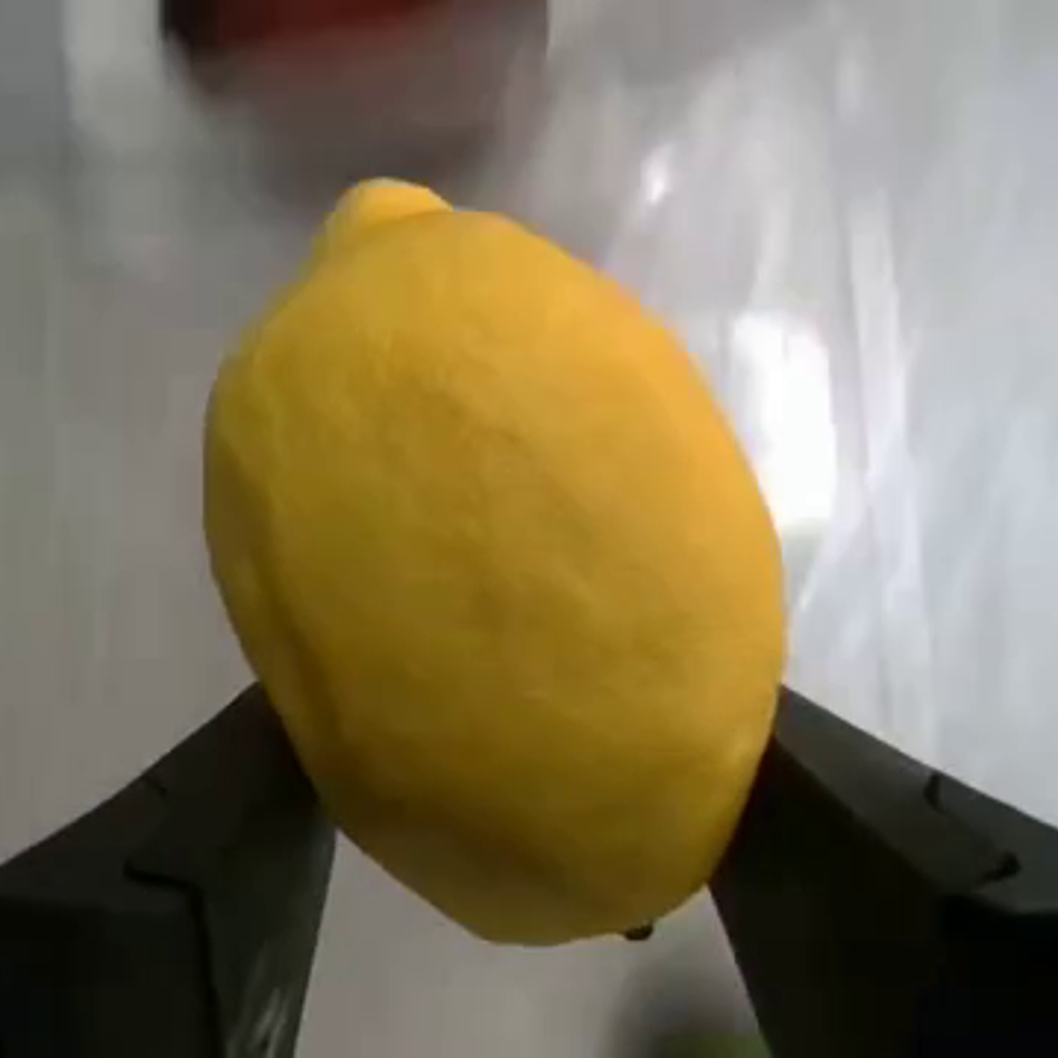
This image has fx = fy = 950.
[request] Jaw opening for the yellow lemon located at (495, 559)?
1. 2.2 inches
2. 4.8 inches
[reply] 1.
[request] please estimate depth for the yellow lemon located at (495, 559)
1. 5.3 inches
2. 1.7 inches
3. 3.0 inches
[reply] 3.
